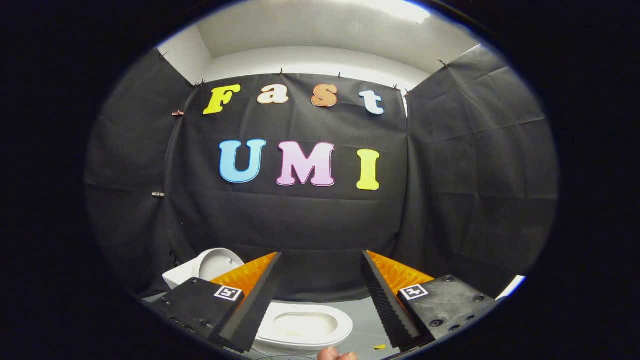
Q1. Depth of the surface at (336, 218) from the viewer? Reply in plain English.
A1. Close to 98.6 centimeters.

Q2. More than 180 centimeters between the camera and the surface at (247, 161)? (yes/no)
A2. No

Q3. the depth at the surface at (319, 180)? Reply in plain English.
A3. It's about 99.1 centimeters away.

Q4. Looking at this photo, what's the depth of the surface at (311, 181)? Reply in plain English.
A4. I'd say 98.6 centimeters.

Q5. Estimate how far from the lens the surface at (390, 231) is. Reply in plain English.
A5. Roughly 102.3 centimeters.

